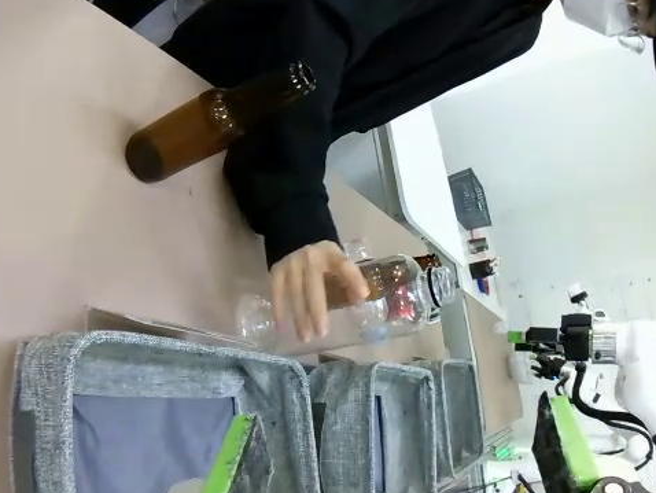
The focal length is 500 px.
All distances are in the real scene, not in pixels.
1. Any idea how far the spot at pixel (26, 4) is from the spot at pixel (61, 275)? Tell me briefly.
They're about 25.9 centimetres apart.
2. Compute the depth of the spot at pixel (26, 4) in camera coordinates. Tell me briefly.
Roughly 36.4 centimetres.
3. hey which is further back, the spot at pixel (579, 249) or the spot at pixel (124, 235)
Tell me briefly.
That's the spot at pixel (579, 249).
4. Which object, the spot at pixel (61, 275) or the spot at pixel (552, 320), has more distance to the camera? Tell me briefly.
The spot at pixel (552, 320), it's more distant.
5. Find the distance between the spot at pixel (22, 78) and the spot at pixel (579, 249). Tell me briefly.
362.8 centimetres or so.
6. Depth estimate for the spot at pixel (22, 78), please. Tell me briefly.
35.2 centimetres, roughly.
